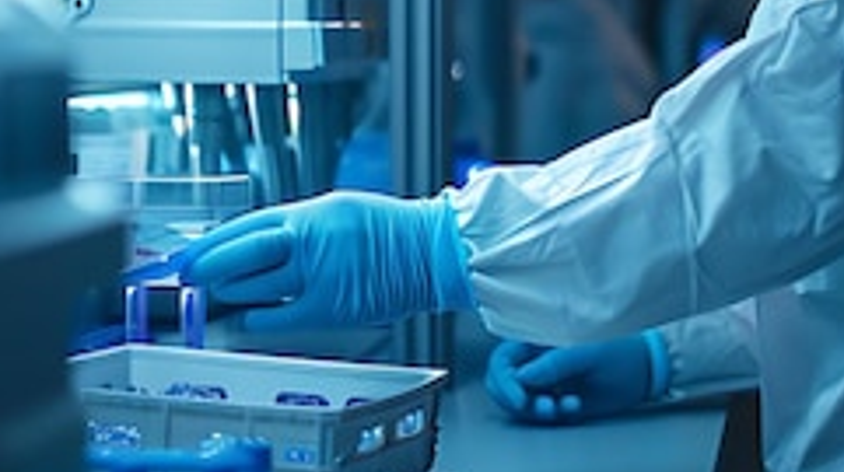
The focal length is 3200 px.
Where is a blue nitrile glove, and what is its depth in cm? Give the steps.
Position in the image: (334, 260)
Endpoints: (176, 263), (467, 256)
Span in the image = √((467 - 176)² + (263 - 256)²) = 291 px
Physical span ≈ 18.8 cm
Depth = focal length · physical span / span in the image = 3200 · 18.8 / 291 = 206.7 cm
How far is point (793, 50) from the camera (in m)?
2.054
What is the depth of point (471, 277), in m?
2.098
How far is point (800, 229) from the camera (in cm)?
203.5
